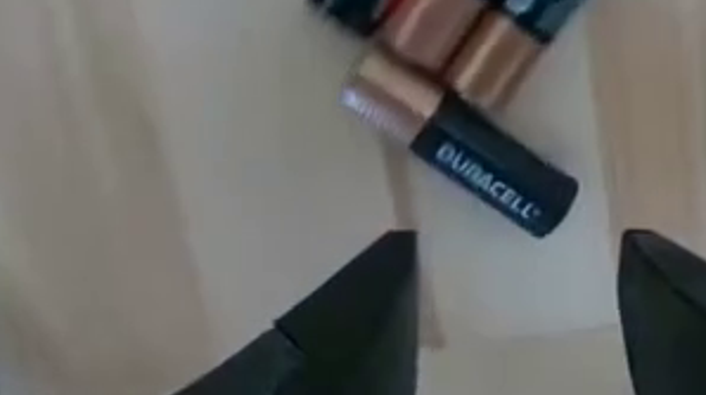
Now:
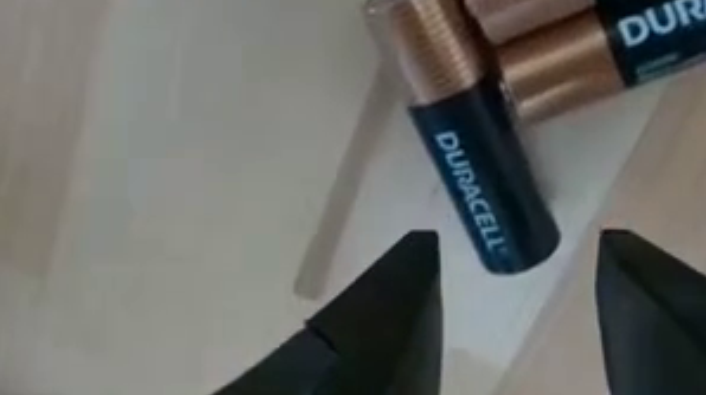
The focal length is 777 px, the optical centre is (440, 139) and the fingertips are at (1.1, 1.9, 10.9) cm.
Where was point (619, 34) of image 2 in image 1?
[512, 10]
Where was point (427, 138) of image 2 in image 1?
[431, 160]
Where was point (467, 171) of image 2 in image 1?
[473, 167]
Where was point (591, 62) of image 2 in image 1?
[510, 42]
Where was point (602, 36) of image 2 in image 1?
[507, 19]
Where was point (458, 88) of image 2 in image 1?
[431, 114]
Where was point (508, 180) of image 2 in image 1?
[508, 161]
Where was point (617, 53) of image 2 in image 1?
[523, 25]
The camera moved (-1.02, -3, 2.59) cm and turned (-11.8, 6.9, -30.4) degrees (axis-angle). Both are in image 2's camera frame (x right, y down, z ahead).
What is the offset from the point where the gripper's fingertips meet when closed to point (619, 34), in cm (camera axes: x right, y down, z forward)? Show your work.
Match in image 1: (512, 10)
Lens distortion: small
With the camera's turn undone = (512, 10) rotated by (11.8, -6.9, 30.4) degrees = (524, -120)
Parallax in y = -120 - 34 = -154 px
Pixels from centre = -120 - 139 = -259 px
Depth = (focal length · move down - pixels from centre · move ahead) / parallax = (777 · (-3) - (-259) · 2.59) / (-154) = (-2331 - (-670.81)) / (-154) = -1660.19 / (-154) = 10.8 cm
Right of the camera = (x - centre x) · depth / focal length = (619 - 440) · 10.8 / 777 = 2.5 cm
Down from the camera = (y - centre y) · depth / focal length = (34 - 139) · 10.8 / 777 = -1.5 cm
From the fingertips = (right, down, depth) - fingertips = (2.5, -1.5, 10.8) - (1.1, 1.9, 10.9) = (1.4, -3.4, -0.1) cm
Between the fingers? no
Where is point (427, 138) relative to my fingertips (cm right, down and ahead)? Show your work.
Match in image 1: (431, 160)
Lens distortion: small
With the camera's turn undone = (431, 160) rotated by (11.8, -6.9, 30.4) degrees = (373, -27)
Parallax in y = -27 - 138 = -165 px
Pixels from centre = -27 - 139 = -166 px
Depth = (focal length · move down - pixels from centre · move ahead) / parallax = (777 · (-3) - (-166) · 2.59) / (-165) = (-2331 - (-429.94)) / (-165) = -1901.06 / (-165) = 11.5 cm
Right of the camera = (x - centre x) · depth / focal length = (427 - 440) · 11.5 / 777 = -0.2 cm
Down from the camera = (y - centre y) · depth / focal length = (138 - 139) · 11.5 / 777 = 0.0 cm
From the fingertips = (right, down, depth) - fingertips = (-0.2, 0.0, 11.5) - (1.1, 1.9, 10.9) = (-1.3, -1.9, 0.6) cm
Between the fingers? maybe
